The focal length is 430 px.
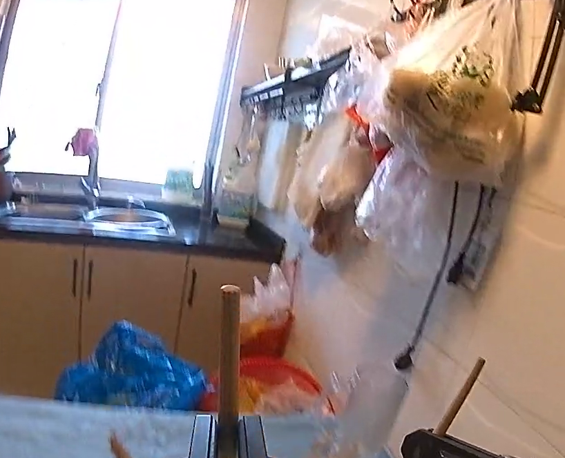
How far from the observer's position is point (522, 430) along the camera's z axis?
1.695 ft

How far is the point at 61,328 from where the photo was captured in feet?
4.434

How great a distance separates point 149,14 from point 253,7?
0.498 m

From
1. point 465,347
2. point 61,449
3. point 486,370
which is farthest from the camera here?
point 465,347

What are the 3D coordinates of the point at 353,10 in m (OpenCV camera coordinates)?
(0.248, -0.732, 1.266)

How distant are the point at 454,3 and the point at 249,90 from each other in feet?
3.837

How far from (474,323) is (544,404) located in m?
0.200

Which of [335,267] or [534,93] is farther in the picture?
[335,267]

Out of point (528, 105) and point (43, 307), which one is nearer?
point (528, 105)

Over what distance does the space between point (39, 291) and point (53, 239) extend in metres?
0.197

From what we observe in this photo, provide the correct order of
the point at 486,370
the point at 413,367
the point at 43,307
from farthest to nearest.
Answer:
the point at 43,307
the point at 413,367
the point at 486,370

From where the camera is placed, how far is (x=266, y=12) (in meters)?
1.911

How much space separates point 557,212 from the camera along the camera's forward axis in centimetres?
54.6

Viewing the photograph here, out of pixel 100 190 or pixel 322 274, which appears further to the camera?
pixel 100 190

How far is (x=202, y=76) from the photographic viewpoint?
78.06 inches

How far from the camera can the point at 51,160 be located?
5.892 ft

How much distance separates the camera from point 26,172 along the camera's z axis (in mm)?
1758

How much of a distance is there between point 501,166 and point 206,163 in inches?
62.92

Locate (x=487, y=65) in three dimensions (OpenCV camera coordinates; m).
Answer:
(0.317, -0.265, 0.570)

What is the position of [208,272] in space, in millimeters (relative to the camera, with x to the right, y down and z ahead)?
(-263, 153, 1503)

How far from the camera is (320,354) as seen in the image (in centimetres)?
117.3

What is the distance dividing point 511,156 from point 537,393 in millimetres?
362

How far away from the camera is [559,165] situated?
55.0 centimetres
